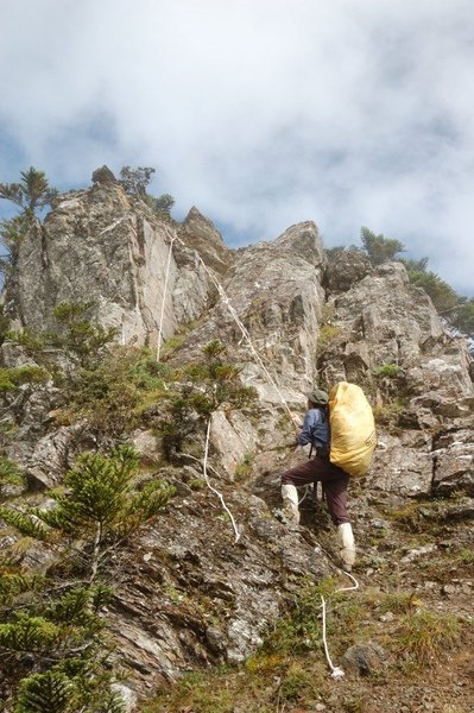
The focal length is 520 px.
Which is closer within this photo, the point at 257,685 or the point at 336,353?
the point at 257,685

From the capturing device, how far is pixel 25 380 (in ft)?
55.4

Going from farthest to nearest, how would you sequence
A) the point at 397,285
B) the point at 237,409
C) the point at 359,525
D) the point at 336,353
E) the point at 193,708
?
the point at 397,285
the point at 336,353
the point at 237,409
the point at 359,525
the point at 193,708

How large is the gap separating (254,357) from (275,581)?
11538mm

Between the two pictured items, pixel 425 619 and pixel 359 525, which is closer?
pixel 425 619

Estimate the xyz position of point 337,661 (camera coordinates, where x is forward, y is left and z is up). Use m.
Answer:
(5.55, -1.08, -3.25)

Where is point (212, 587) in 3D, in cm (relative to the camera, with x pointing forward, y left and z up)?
(665, 32, -295)

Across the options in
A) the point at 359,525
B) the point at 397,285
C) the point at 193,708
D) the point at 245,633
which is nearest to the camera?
the point at 193,708

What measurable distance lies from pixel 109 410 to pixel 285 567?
6.83 m

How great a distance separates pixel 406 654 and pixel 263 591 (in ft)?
6.56

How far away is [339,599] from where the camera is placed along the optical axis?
21.9 feet

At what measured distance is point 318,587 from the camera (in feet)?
22.6

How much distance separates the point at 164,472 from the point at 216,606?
311 centimetres

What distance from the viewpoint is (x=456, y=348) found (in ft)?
61.6

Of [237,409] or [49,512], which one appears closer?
[49,512]

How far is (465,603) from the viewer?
6.40 metres

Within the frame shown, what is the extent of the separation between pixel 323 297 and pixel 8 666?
2209 centimetres

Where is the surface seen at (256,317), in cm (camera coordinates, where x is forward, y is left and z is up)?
(2073, -76, 154)

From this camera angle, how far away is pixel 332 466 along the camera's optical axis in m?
8.81

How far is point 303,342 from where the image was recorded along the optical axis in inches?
756

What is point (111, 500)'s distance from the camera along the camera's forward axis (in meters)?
5.19

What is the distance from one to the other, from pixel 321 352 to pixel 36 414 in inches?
406

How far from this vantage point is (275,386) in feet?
50.2
